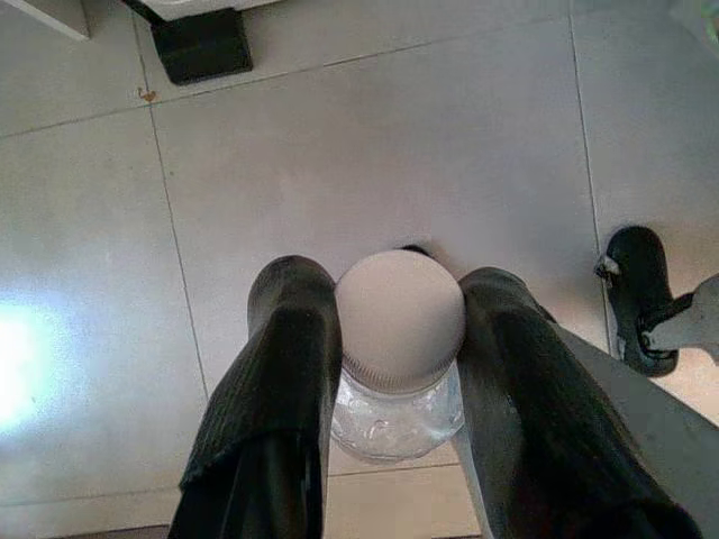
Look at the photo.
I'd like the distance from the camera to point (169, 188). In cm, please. 66.4 cm
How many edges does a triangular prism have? A triangular prism has nine edges.
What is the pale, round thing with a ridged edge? A screw-on lid
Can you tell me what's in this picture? Two dark gripper fingers hold a clear container with a pale lid above a tiled floor, with a person's foot in a black shoe off to one side.
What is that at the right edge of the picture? It's a person's foot in a black shoe or sandal.
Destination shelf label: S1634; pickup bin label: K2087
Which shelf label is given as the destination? The destination shelf label is S1634.
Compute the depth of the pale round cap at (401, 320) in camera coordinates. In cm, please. 8.9 cm
